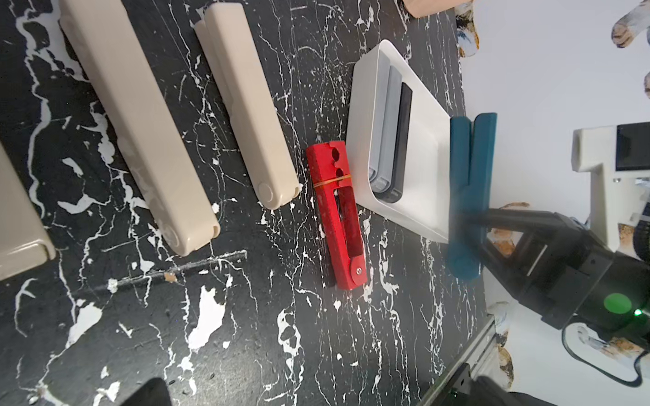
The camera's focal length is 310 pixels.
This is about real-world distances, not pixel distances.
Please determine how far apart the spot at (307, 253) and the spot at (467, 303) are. Roughly 45.3 centimeters in a straight line.
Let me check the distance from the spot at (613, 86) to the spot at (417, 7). That's roughly 38.7 centimeters.
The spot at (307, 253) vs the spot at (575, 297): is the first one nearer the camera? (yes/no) No.
